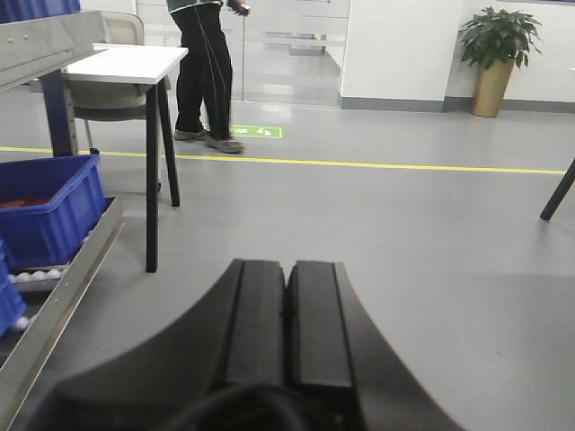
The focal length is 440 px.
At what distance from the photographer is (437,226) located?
210.7 centimetres

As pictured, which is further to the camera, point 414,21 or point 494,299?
point 414,21

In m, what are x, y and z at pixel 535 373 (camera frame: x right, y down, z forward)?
(0.773, 0.529, 1.339)

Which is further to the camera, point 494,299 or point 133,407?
point 494,299

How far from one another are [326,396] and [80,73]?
1549 mm

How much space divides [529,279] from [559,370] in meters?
0.508

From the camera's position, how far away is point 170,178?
2.047 metres

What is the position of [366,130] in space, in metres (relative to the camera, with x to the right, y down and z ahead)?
(0.713, -0.534, 3.567)

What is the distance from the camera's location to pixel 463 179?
8.917ft

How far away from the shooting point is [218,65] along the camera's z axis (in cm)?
262.0

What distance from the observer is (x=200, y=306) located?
3.73 inches

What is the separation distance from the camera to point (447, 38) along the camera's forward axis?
388.0 cm

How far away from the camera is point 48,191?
1.502 metres

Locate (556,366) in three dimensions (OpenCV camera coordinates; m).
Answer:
(0.852, 0.518, 1.365)

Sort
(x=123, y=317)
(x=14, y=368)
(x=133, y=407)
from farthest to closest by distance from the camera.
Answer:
(x=123, y=317), (x=14, y=368), (x=133, y=407)

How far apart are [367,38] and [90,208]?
10.345 feet

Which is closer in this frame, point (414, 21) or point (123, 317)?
point (123, 317)

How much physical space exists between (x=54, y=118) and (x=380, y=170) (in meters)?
1.898

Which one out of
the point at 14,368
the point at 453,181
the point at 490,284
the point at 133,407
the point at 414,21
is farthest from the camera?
the point at 414,21

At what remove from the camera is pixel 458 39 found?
3956 millimetres

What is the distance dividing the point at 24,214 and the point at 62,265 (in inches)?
8.78

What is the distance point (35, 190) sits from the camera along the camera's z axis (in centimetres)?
147.3

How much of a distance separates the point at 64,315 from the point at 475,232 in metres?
1.752
